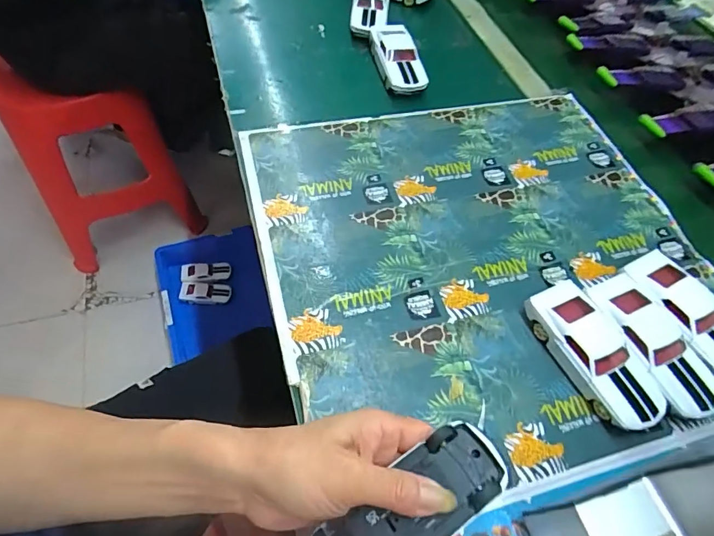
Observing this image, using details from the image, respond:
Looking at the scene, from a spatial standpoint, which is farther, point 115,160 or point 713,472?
point 115,160

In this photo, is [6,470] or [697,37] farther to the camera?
[697,37]

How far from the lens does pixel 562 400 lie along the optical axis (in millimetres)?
368

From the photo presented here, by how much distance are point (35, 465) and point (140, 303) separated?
3.336 feet

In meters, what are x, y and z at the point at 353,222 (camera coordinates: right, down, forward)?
(-0.004, -0.048, 0.458)

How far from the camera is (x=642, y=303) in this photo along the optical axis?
1.276ft

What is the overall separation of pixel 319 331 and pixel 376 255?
10.0cm

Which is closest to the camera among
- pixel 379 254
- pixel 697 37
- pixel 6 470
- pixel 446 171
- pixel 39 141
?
pixel 6 470

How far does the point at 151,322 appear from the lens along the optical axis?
121.0cm

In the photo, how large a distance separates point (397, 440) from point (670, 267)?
321 mm

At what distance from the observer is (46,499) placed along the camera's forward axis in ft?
0.917

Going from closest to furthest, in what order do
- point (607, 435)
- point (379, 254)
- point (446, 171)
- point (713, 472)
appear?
point (713, 472)
point (607, 435)
point (379, 254)
point (446, 171)

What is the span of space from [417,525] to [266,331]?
17.32 inches

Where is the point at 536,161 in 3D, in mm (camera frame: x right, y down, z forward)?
(217, -129, 528)

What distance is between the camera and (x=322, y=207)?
1.529 ft

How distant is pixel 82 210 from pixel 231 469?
3.577ft

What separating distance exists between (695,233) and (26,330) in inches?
55.70

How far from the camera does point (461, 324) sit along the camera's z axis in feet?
1.318

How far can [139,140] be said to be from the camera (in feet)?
3.411

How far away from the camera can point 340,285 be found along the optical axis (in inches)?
16.29

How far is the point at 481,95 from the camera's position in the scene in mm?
586

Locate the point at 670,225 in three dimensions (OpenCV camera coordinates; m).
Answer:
(0.345, -0.046, 0.481)

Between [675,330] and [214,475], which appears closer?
[214,475]
